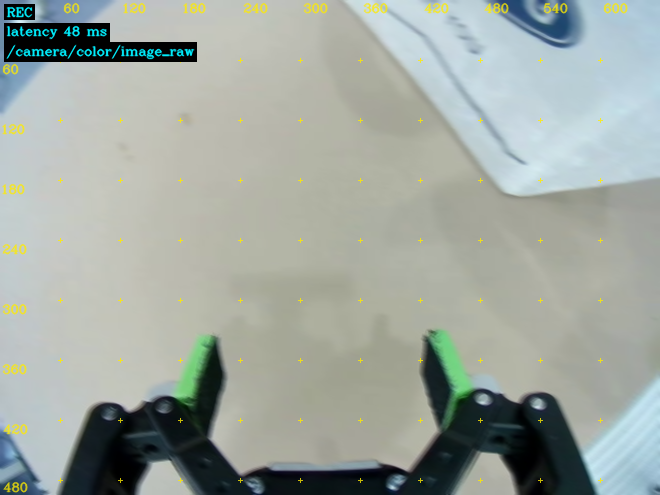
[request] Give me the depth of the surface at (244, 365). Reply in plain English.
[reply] The surface at (244, 365) sits about 25 centimetres away.
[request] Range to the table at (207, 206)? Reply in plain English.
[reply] Looks like 26 centimetres.
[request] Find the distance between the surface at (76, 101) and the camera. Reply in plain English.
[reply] The surface at (76, 101) sits about 27 centimetres away.
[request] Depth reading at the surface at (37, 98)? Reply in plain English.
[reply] Around 28 centimetres.
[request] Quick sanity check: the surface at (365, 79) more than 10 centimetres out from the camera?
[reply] Yes.
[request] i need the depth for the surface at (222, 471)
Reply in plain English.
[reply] 7 centimetres.
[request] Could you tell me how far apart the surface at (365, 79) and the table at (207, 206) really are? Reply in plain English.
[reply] Roughly 15 centimetres.
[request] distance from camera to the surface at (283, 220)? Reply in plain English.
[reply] Approximately 25 centimetres.
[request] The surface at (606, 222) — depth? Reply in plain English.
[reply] The camera is 23 centimetres from the surface at (606, 222).
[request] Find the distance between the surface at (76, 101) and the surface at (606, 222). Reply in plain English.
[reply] It comes to 47 centimetres.
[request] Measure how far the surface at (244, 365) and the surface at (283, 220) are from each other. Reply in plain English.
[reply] Straight line: 11 centimetres.
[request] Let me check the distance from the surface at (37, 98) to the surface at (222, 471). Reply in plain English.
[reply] Around 40 centimetres, point to point.
